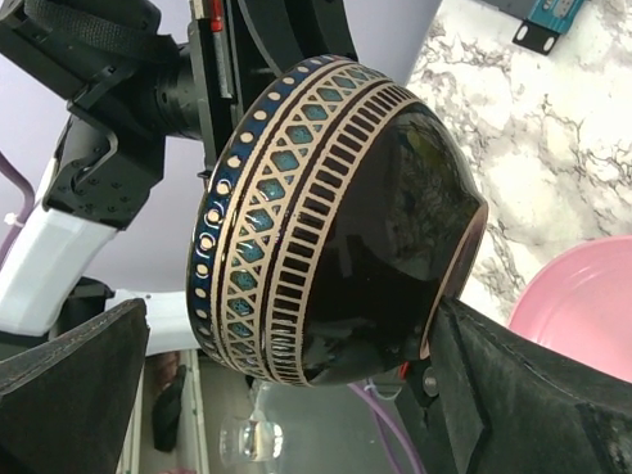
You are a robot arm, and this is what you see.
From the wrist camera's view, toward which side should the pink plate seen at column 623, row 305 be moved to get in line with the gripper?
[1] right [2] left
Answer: 2
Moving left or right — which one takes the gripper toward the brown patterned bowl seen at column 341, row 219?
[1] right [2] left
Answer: 1
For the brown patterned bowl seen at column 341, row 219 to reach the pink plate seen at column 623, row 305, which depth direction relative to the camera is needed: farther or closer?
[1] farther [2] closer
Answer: 1
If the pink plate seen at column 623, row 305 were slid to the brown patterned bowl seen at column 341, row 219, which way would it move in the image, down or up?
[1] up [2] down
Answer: 1
